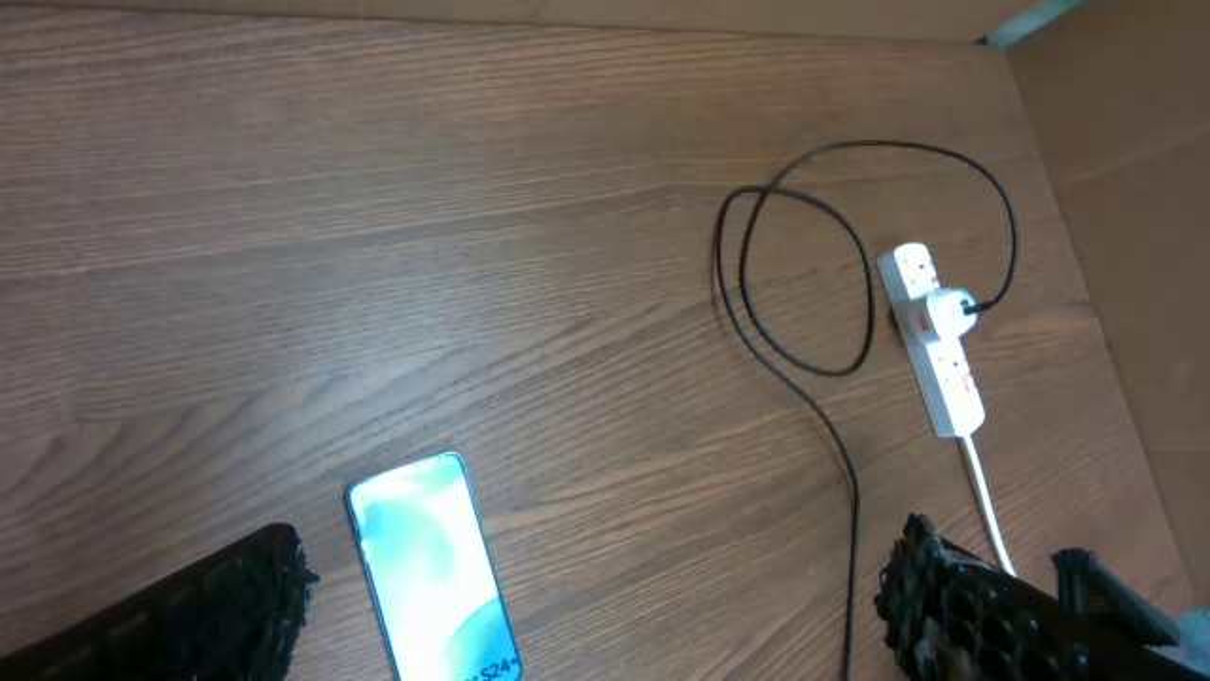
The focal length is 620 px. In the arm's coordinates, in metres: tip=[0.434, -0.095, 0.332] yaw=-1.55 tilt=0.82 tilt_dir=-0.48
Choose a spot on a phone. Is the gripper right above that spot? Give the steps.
Phone: pixel (443, 617)
Going straight down, the gripper lands at: (362, 507)
Gap right in the picture ≈ 0.055 m
Gap up in the picture ≈ -0.068 m
Picture right, in the arm's axes = (cos(yaw), sin(yaw)) = (cos(-1.55), sin(-1.55)) = (0.021, -1.000)
Picture up, in the arm's axes = (-sin(yaw), cos(yaw)) = (1.000, 0.021)
Move = gap right × picture right + gap up × picture up = 0.055 × (0.021, -1.000) + (-0.068) × (1.000, 0.021) = (-0.067, -0.056) m
Target = tip + move = (0.434, -0.095) + (-0.067, -0.056) = (0.367, -0.151) m
Distance to move = √((-0.067)² + (-0.056)²) = 0.087 m
Lined up (within 0.02 m)? 0.087 ≥ 0.02, so no
